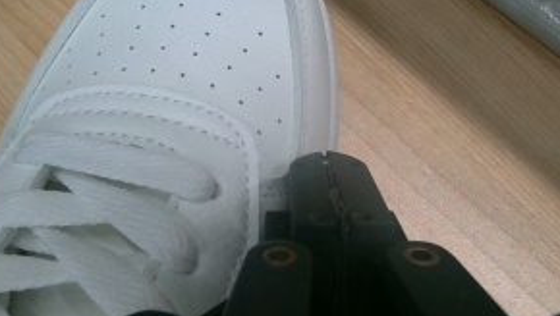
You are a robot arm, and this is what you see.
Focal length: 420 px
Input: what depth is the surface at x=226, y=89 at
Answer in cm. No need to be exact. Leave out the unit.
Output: 11
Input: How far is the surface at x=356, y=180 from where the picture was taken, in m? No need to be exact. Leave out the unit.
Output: 0.09
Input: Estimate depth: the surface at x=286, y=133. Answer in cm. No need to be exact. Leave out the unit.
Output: 11
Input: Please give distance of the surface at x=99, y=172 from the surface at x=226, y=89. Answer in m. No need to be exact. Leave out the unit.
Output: 0.04
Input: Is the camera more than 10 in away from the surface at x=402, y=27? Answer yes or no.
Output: No.
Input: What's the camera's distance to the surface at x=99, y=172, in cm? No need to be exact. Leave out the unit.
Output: 9
